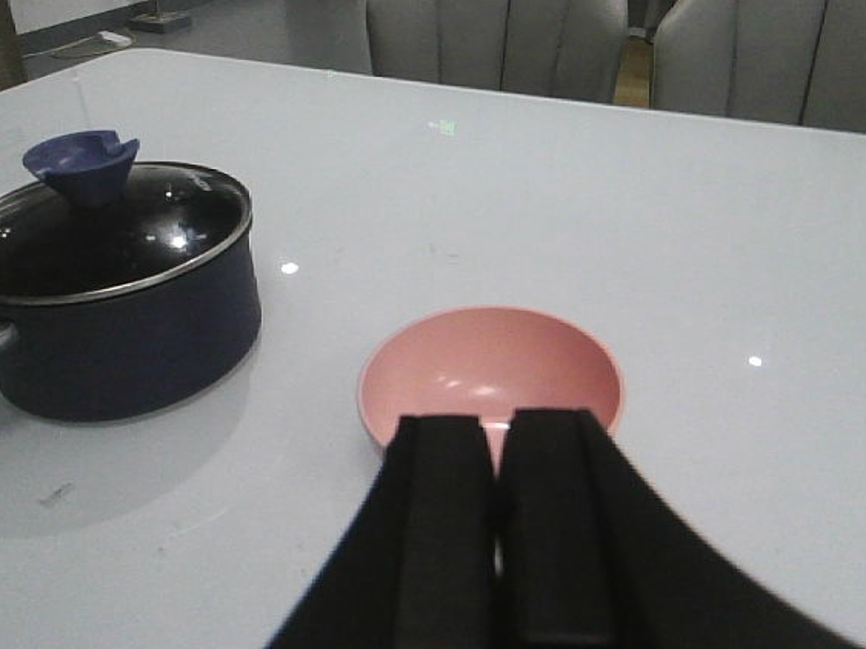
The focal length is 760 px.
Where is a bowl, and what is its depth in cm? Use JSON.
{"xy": [491, 363], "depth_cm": 44.0}
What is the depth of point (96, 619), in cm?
33.5
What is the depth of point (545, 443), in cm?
10.4
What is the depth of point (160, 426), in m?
0.438
